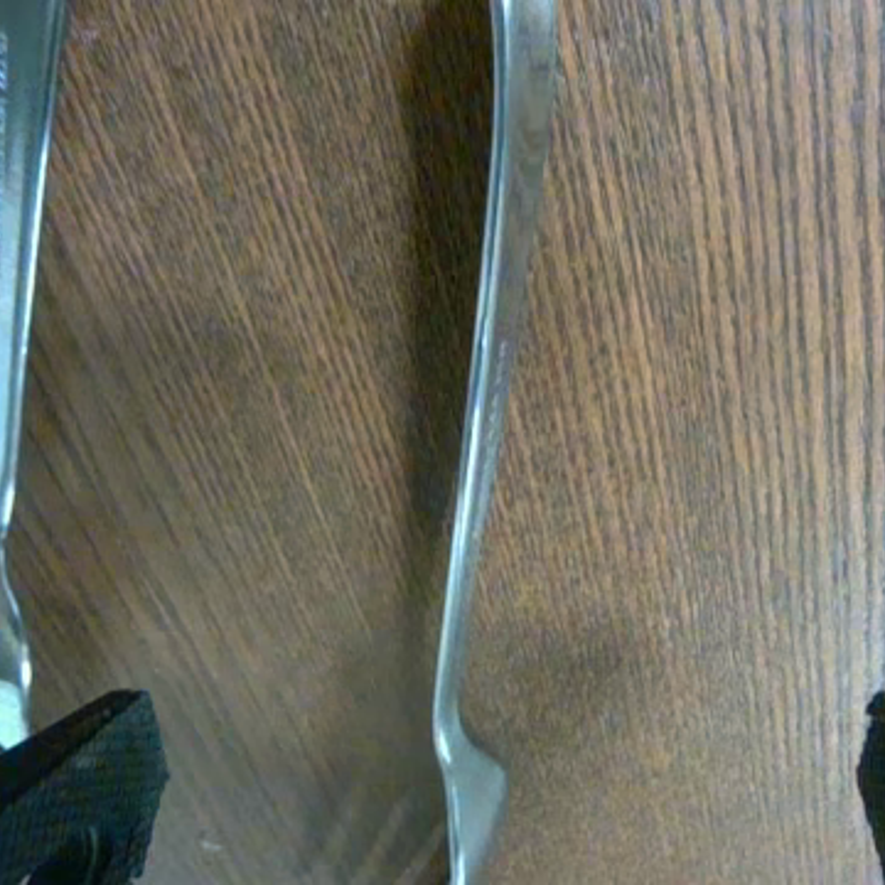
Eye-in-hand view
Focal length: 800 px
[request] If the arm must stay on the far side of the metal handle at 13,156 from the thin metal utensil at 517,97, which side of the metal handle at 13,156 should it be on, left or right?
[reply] Left.
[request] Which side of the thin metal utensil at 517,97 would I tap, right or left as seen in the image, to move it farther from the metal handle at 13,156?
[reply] Left.
